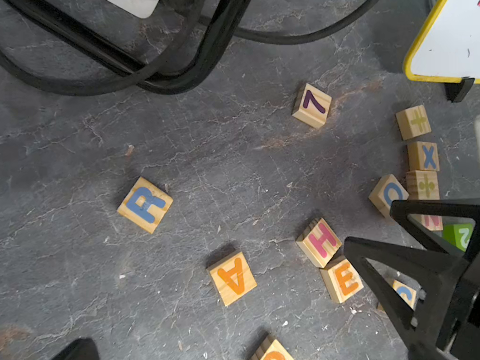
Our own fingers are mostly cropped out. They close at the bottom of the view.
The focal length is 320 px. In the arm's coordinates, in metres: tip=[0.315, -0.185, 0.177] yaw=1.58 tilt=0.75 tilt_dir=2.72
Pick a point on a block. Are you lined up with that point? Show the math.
Block: pixel (146, 204)
Spot straight below the gripper: (173, 292)
Offset right in the picture ≈ -0.024 m
Offset up in the picture ≈ 0.061 m
Picture right, in the arm's axes = (cos(yaw), sin(yaw)) = (cos(1.58), sin(1.58)) = (-0.009, 1.000)
Picture up, in the arm's axes = (-sin(yaw), cos(yaw)) = (-1.000, -0.009)
Move = offset right × picture right + offset up × picture up = -0.024 × (-0.009, 1.000) + 0.061 × (-1.000, -0.009) = (-0.061, -0.025) m
Target = tip + move = (0.315, -0.185) + (-0.061, -0.025) = (0.254, -0.210) m
Distance to move = √((-0.061)² + (-0.025)²) = 0.066 m
Lined up (within 0.02 m)? 0.066 ≥ 0.02, so no
